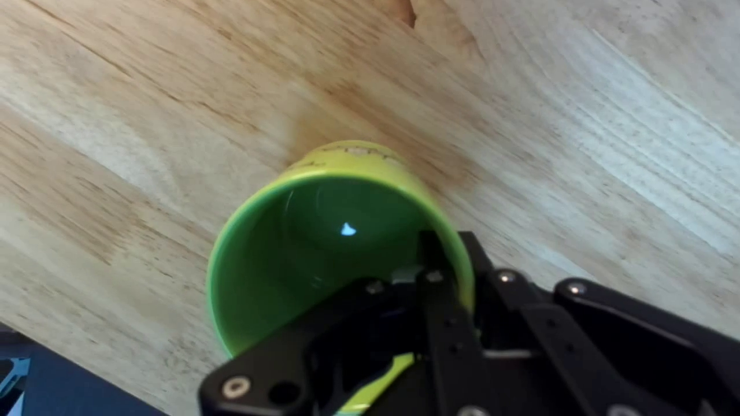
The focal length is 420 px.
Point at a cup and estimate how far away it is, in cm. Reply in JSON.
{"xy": [322, 231], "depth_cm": 22.2}
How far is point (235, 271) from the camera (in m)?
0.149
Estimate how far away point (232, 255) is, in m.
0.141
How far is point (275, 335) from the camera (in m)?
0.100
